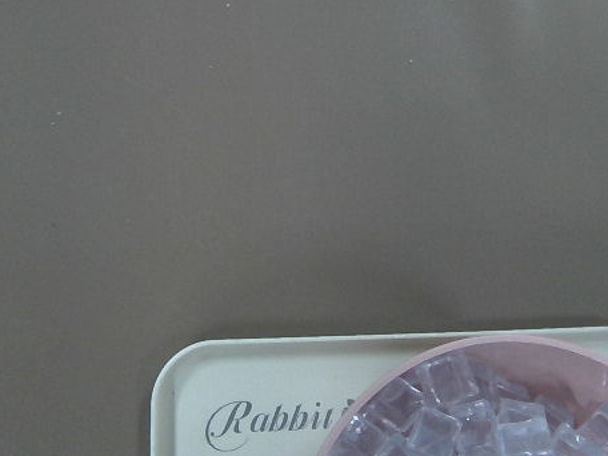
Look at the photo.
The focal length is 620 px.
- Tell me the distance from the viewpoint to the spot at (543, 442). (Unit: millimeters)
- Approximately 296 millimeters.
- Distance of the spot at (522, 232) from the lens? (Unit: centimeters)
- Approximately 39.0 centimeters.
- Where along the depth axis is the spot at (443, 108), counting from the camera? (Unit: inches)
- Approximately 15.6 inches.
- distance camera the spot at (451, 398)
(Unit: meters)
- Approximately 0.303 meters.
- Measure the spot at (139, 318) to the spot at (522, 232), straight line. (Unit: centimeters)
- Approximately 24.0 centimeters.
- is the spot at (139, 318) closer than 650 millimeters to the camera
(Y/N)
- Y.
